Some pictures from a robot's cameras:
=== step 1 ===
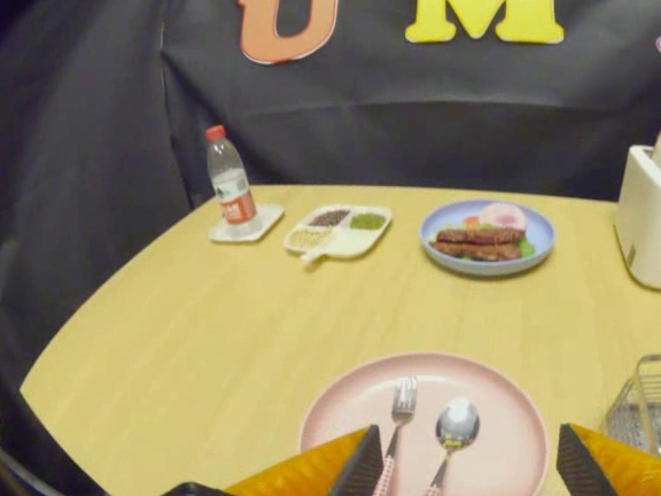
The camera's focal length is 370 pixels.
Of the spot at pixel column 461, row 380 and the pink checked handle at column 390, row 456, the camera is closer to the pink checked handle at column 390, row 456.
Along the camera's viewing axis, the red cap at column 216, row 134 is 57.7 cm out.
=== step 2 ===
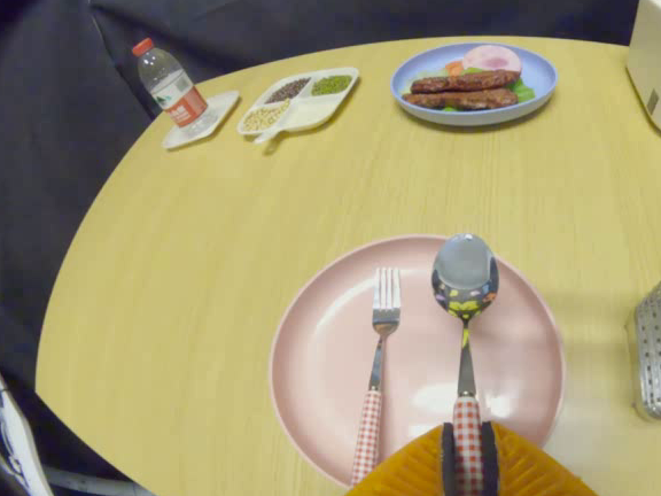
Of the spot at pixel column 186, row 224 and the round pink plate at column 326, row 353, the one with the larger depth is the spot at pixel column 186, row 224.
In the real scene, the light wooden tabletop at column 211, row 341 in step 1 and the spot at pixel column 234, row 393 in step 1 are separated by 10.9 cm, point to point.
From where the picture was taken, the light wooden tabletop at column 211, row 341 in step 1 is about 44.7 cm away.
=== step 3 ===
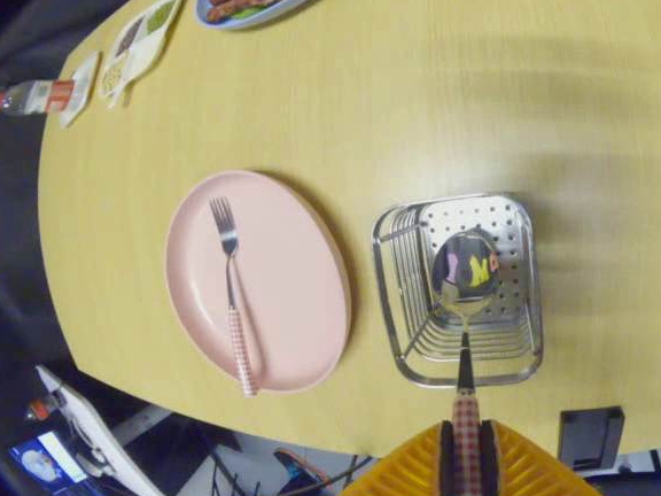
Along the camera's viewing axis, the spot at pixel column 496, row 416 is 25.1 cm out.
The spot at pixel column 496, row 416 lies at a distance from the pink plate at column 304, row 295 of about 19.5 cm.
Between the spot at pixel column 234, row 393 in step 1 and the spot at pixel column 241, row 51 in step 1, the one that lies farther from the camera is the spot at pixel column 241, row 51 in step 1.
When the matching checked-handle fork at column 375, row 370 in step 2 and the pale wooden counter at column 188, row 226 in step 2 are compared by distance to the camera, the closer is the matching checked-handle fork.
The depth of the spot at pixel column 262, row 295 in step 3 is 32.7 cm.
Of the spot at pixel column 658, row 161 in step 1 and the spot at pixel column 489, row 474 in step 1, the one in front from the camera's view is the spot at pixel column 489, row 474 in step 1.
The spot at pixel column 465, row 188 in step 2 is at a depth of 31.6 cm.
